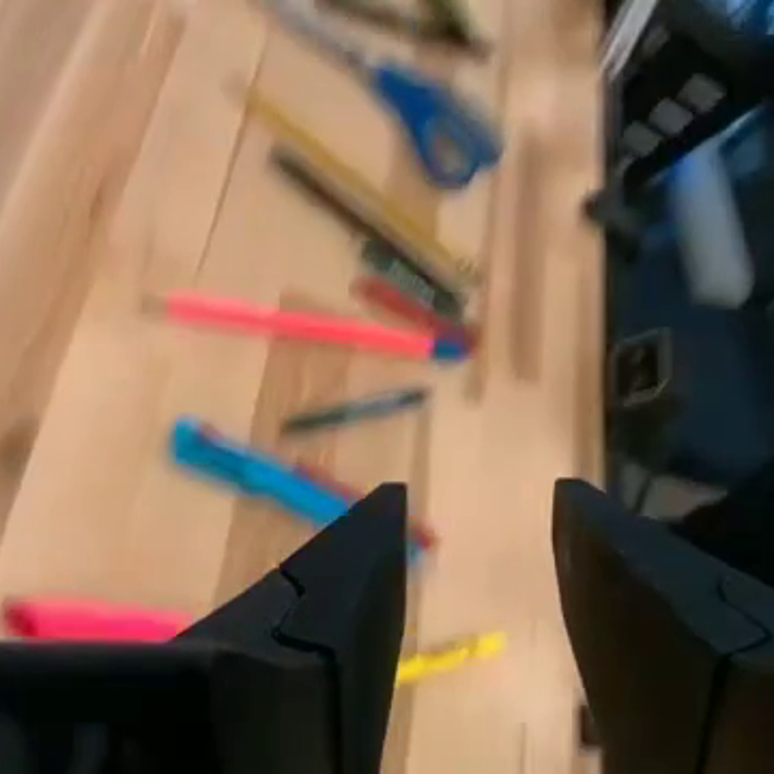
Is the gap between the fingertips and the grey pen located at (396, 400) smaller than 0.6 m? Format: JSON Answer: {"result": true}
